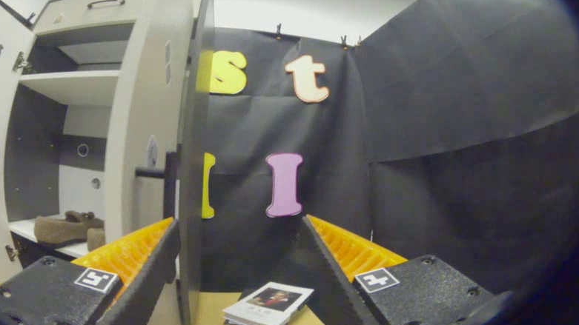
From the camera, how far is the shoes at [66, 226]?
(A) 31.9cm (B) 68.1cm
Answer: (A)
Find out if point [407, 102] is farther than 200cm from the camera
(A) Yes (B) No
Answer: (B)
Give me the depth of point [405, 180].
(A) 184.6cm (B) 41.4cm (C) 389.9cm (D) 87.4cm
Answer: (D)
